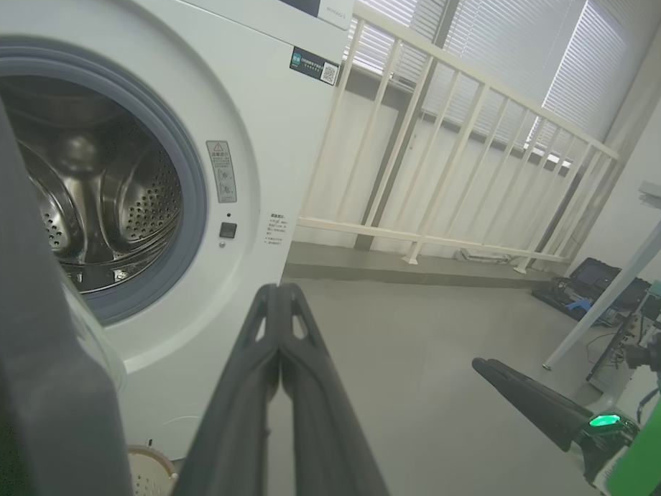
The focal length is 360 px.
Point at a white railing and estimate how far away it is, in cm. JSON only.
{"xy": [514, 185], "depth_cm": 182.3}
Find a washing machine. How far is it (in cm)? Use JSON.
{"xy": [166, 76], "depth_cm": 37.1}
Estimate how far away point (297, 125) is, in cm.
44.1
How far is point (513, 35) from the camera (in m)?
1.541
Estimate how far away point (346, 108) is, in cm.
139.5
